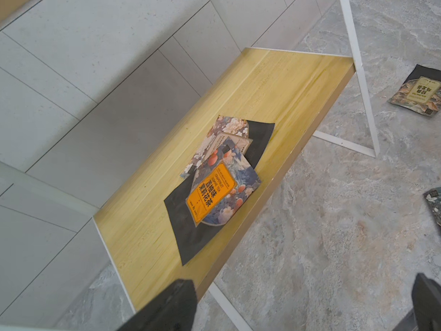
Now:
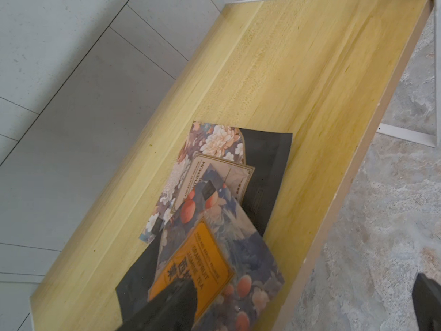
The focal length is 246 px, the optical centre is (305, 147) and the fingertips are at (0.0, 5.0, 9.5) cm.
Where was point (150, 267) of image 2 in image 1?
[187, 188]
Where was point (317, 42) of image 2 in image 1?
[295, 79]
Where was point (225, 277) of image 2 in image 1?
[232, 185]
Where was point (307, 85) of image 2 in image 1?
[286, 101]
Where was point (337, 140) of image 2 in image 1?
[296, 128]
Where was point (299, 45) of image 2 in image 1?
[286, 80]
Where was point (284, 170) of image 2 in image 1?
[268, 141]
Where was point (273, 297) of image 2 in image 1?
[256, 189]
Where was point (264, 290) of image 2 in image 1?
[251, 187]
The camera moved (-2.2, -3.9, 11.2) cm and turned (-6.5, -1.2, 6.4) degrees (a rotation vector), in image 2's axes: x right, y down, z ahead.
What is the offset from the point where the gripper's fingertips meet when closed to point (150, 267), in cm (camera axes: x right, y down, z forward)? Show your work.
Match in image 1: (187, 188)
Lens distortion: small
Corrected for the turn = (187, 188) rotated by (6.5, 1.2, -6.4) degrees = (199, 172)
Parallax in y = 172 - 267 = -95 px
Pixels from centre = 172 - 147 = 25 px
Depth = (focal length · move down - pixels from centre · move ahead) / parallax = (246 · (-3.9) - 25 · 11.2) / (-95) = (-959.4 - 280) / (-95) = -1239.4 / (-95) = 13.0 cm
Right of the camera ≈ -8.1 cm
Down from the camera ≈ 5.9 cm
Offset = (right, down, depth) - fingertips = (-8.1, 5.9, 13.0) - (0.0, 5.0, 9.5) = (-8.1, 0.9, 3.5) cm
Would closing now pinch that exact spot? no
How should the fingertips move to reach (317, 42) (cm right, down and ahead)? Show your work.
Match in image 1: (295, 79)
Lens distortion: small
Corrected for the turn = (295, 79) rotated by (6.5, 1.2, -6.4) degrees = (290, 49)
Parallax in x = 290 - 317 = -27 px
Pixels from centre = 290 - 305 = -15 px
Depth = (focal length · move right - pixels from centre · move ahead) / parallax = (246 · (-2.2) - (-15) · 11.2) / (-27) = (-541.2 - (-168)) / (-27) = -373.2 / (-27) = 13.8 cm
Right of the camera ≈ 0.7 cm
Down from the camera ≈ -5.5 cm
Offset = (right, down, depth) - fingertips = (0.7, -5.5, 13.8) - (0.0, 5.0, 9.5) = (0.7, -10.5, 4.3) cm
Would closing now pinch that exact spot? no
